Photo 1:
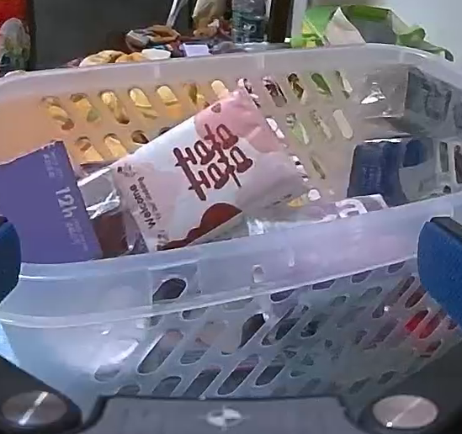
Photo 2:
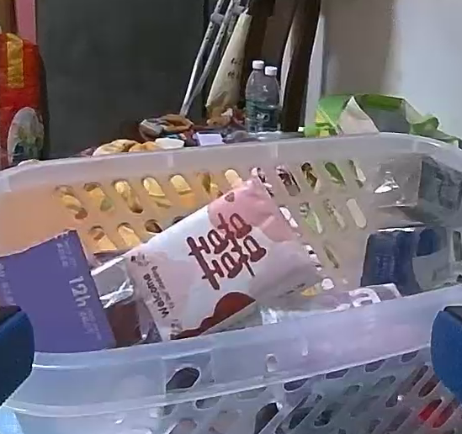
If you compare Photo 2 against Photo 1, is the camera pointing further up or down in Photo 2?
up
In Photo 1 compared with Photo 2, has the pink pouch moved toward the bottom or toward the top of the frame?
toward the top
